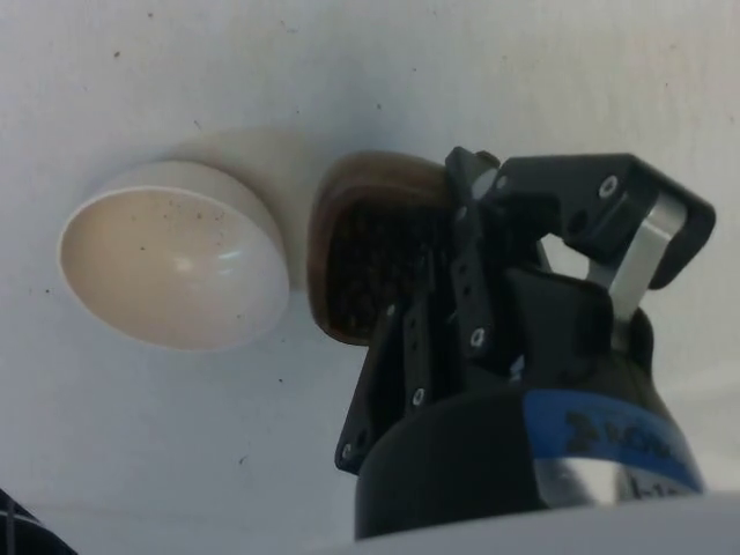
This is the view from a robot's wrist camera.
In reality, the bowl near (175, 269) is five inches wide.
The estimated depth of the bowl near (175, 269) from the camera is seventeen inches.
